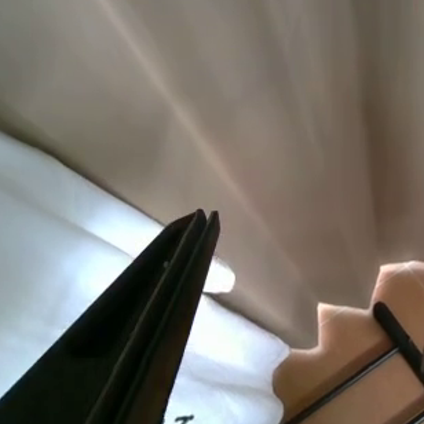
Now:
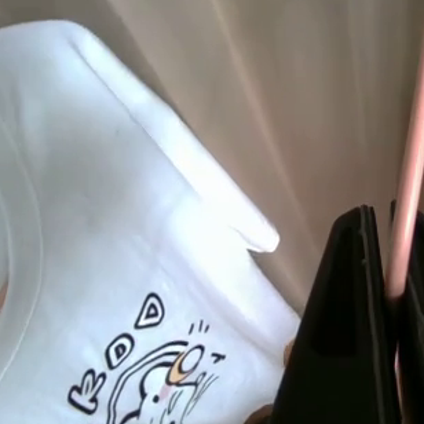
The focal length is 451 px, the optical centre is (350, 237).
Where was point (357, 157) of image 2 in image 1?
[316, 175]
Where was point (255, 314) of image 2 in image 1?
[223, 356]
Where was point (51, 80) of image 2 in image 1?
out of view
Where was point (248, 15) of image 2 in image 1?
[158, 37]
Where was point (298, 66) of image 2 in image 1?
[229, 87]
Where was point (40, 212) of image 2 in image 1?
out of view
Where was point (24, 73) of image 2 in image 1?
out of view
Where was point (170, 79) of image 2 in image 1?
[64, 127]
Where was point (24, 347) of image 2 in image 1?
out of view
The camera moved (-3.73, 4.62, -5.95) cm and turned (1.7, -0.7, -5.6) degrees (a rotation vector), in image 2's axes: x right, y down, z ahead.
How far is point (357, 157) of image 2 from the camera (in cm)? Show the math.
Match in image 1: (316, 175)
Lens distortion: small
With the camera's turn undone = (316, 175) rotated by (-1.7, 0.7, 5.6) degrees = (327, 186)
Shift in x = 327 − 357 = -30 px
Pixels from centre = 327 − 350 = -23 px
Depth = (focal length × move right − pixels from centre × move ahead) ÷ shift = (451 × (-3.73) − (-23) × (-5.95)) ÷ (-30) = (-1682.23 − 136.85) ÷ (-30) = -1819.08 ÷ (-30) = 60.6 cm
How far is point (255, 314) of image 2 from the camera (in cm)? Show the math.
Match in image 1: (223, 356)
Lens distortion: small
With the camera's turn undone = (223, 356) rotated by (-1.7, 0.7, 5.6) degrees = (216, 357)
Shift in y = 357 − 314 = 43 px
Pixels from centre = 357 − 237 = 120 px
Depth = (focal length × move down − pixels from centre × move ahead) ÷ shift = (451 × 4.62 − 120 × (-5.95)) ÷ 43 = (2083.62 − (-714)) ÷ 43 = 2797.62 ÷ 43 = 65.1 cm
